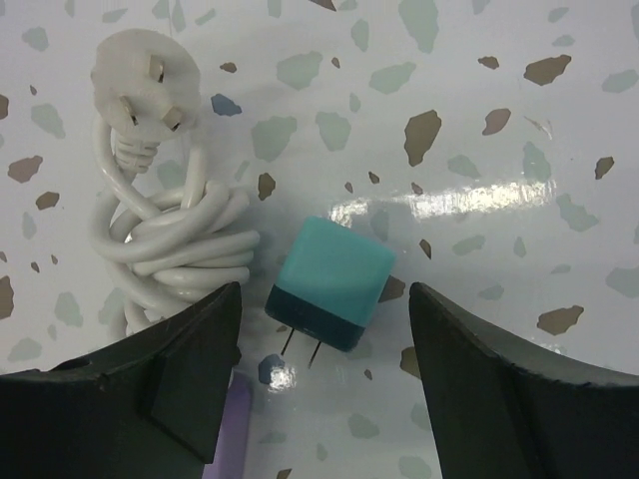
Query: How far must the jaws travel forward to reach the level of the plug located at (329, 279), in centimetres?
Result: Roughly 0.6 cm
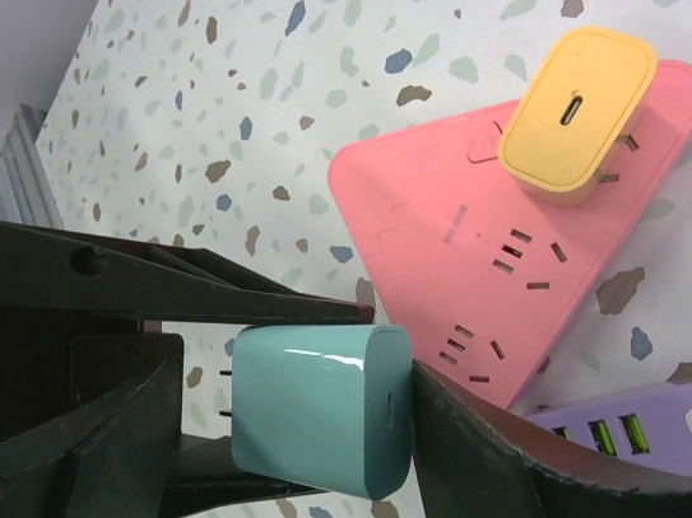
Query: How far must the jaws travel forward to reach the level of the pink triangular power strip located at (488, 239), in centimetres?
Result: Roughly 5.8 cm
